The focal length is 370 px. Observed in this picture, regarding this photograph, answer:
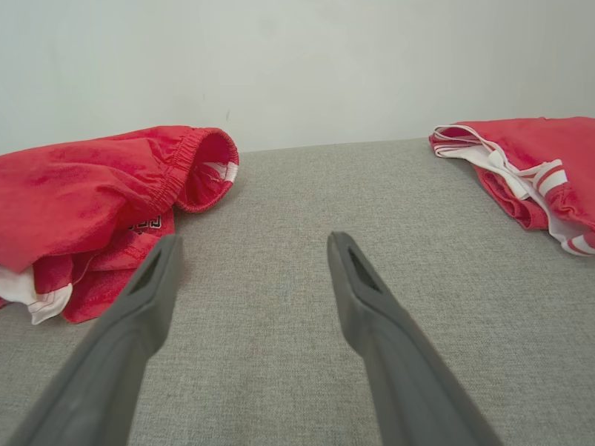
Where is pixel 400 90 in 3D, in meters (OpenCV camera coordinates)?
(0.158, -0.205, 0.582)

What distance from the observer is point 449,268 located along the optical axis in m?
0.24

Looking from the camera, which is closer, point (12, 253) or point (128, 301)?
point (128, 301)

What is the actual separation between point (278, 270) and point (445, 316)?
0.346 ft

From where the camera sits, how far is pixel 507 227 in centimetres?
27.2

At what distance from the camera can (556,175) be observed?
0.822ft

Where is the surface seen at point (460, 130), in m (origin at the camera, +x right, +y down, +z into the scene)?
(0.157, -0.090, 0.368)

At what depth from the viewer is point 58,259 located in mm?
219

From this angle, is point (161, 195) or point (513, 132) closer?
point (161, 195)

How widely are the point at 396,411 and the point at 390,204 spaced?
0.823 feet

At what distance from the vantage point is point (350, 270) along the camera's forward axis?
0.315ft

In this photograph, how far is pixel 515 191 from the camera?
0.929 ft

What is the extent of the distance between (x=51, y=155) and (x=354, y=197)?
236 mm

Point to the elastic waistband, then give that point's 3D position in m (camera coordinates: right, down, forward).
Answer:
[174,166], at (-0.098, -0.045, 0.284)

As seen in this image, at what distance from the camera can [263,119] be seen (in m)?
0.61

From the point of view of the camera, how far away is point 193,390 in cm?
18.3

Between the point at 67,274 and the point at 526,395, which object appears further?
the point at 67,274

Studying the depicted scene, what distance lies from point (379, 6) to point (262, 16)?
0.17 meters
